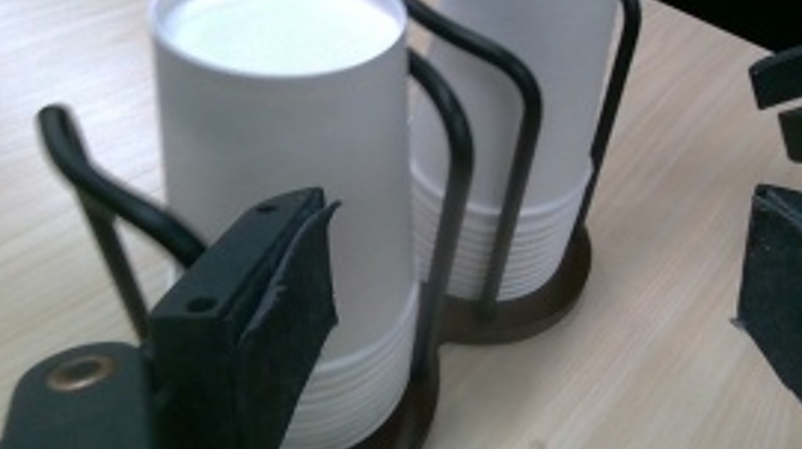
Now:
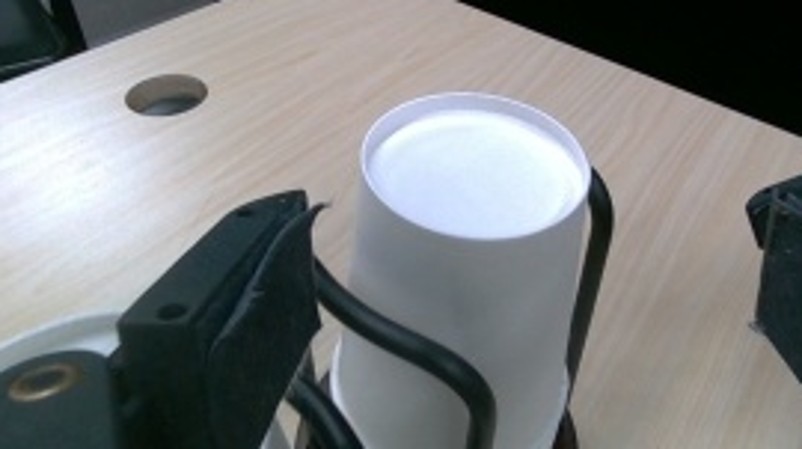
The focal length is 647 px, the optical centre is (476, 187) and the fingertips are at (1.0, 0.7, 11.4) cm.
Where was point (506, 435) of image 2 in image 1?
[540, 179]
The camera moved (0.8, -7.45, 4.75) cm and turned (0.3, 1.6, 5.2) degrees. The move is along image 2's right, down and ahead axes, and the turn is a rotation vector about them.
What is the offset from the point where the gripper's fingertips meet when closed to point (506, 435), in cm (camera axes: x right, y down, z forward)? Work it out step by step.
Same point in image 1: (540, 179)
Lens distortion: small
Without the rotation = (540, 179) rotated by (-0.3, -1.6, -5.2) degrees = (521, 177)
Shift in y = 177 - 435 = -258 px
Pixels from centre = 177 - 187 = -10 px
Depth = (focal length * move down - pixels from centre * move ahead) / shift = (647 * (-7.45) - (-10) * 4.75) / (-258) = (-4820.15 - (-47.5)) / (-258) = -4772.65 / (-258) = 18.5 cm
Right of the camera = (x - centre x) * depth / focal length = (506 - 476) * 18.5 / 647 = 0.9 cm
Down from the camera = (y - centre y) * depth / focal length = (435 - 187) * 18.5 / 647 = 7.1 cm
From the fingertips = (right, down, depth) - fingertips = (0.9, 7.1, 18.5) - (1.0, 0.7, 11.4) = (-0.1, 6.4, 7.1) cm
Would the fingertips close on that exact spot? no
